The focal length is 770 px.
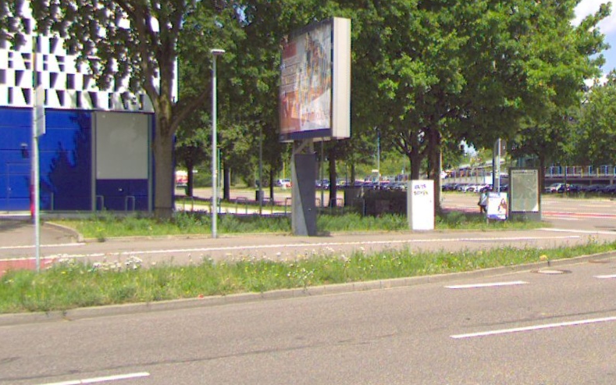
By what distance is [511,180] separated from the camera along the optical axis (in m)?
32.5

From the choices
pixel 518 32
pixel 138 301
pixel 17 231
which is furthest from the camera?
pixel 518 32

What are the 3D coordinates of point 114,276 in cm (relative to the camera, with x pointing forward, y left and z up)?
(1156, 273, -114)

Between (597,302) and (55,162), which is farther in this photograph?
(55,162)

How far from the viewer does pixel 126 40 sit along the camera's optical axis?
97.9ft

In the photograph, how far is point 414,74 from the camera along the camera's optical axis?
26.3 meters

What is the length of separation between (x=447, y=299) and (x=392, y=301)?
77 cm

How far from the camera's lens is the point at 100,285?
34.8 ft

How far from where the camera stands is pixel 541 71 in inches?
1075

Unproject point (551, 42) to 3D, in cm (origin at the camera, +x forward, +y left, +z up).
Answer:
(2833, -930, 552)

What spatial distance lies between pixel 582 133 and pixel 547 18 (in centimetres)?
4468

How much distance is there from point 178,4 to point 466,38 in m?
10.8

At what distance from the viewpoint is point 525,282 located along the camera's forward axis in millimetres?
11329

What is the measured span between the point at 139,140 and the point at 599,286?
24.0m

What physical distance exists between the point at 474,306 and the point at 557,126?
71.9 metres

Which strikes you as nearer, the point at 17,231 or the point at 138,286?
the point at 138,286

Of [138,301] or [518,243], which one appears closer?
[138,301]

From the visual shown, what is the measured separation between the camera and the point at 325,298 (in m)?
10.1

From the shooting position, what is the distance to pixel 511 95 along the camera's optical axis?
29246 mm

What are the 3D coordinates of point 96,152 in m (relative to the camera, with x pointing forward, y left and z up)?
(31.32, 8.11, 1.52)

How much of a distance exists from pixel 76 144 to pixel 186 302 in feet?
95.6

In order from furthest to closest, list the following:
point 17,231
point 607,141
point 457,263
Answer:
point 607,141 → point 17,231 → point 457,263

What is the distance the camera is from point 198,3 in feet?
76.7
